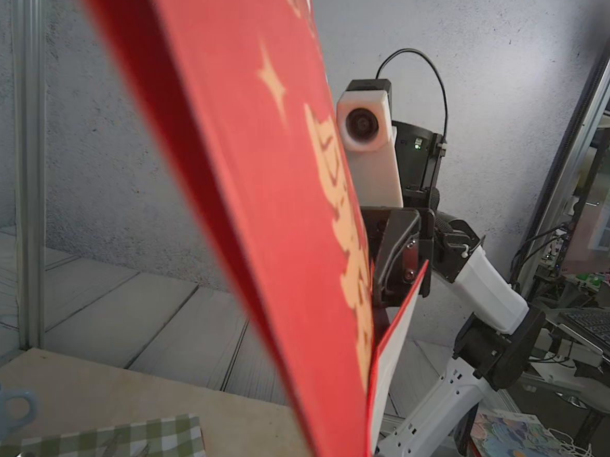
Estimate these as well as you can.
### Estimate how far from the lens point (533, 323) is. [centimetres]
46.4

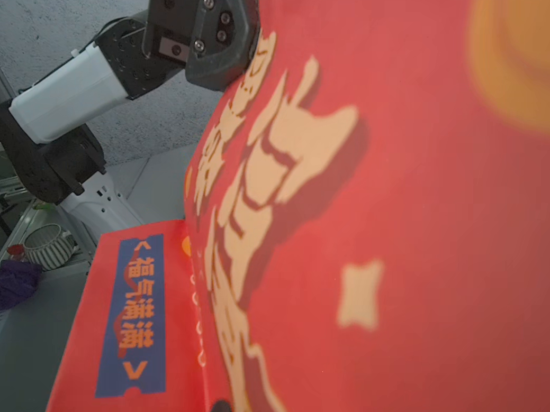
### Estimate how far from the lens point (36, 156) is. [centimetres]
39.7

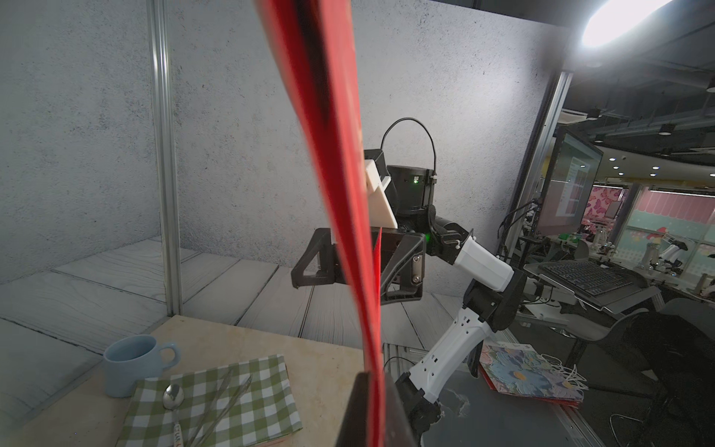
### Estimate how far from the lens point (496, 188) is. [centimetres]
71.3

